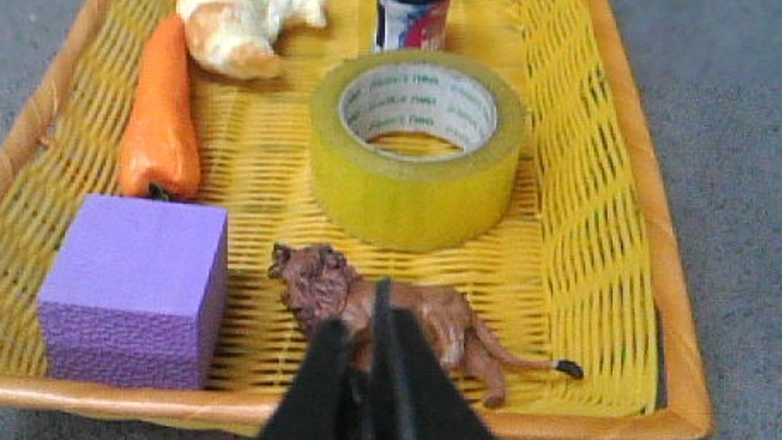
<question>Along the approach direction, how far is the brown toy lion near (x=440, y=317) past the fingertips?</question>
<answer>20.6 centimeters.</answer>
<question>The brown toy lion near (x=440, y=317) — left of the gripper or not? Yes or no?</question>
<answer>No.</answer>
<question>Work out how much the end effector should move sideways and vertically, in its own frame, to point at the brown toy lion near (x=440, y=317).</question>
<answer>3.2 centimeters to the right and 11.7 centimeters down.</answer>
